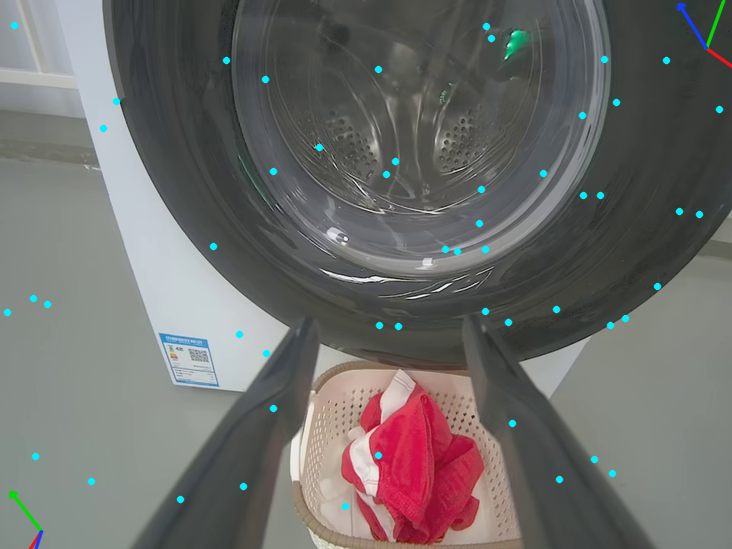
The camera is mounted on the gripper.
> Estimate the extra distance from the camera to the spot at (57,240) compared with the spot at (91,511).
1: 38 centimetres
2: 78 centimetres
1: 38 centimetres
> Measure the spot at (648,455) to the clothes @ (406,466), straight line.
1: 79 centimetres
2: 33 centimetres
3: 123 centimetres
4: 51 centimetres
4: 51 centimetres
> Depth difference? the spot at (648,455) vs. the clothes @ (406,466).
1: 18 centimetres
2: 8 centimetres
1: 18 centimetres
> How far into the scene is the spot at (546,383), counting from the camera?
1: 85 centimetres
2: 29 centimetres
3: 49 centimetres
3: 49 centimetres
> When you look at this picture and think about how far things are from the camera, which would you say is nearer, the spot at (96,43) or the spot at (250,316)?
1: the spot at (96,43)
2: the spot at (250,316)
1: the spot at (96,43)
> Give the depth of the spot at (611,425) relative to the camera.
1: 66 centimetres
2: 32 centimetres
1: 66 centimetres
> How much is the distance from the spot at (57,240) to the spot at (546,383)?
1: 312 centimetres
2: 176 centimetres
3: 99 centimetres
3: 99 centimetres
